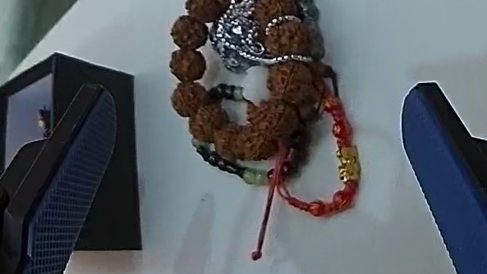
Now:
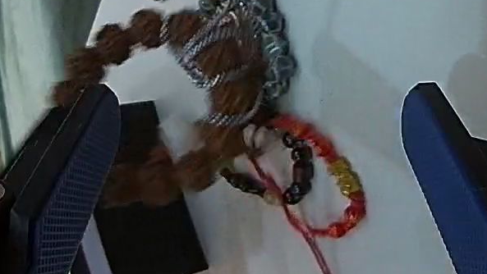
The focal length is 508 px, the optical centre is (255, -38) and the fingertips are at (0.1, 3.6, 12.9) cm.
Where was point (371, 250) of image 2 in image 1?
[346, 236]
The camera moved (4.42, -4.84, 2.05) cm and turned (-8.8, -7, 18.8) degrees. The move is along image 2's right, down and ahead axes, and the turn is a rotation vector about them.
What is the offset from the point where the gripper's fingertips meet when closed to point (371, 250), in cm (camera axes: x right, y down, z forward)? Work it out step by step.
Same point in image 1: (346, 236)
Lens distortion: too large to triangulate
Depth by eye ≈ 16.7 cm
Right of the camera ≈ 4.4 cm
Down from the camera ≈ 11.0 cm
From the fingertips = (right, down, depth) − fingertips = (4.4, 11.0, 16.7) − (0.1, 3.6, 12.9) = (4.3, 7.4, 3.8) cm
Between the fingers? no
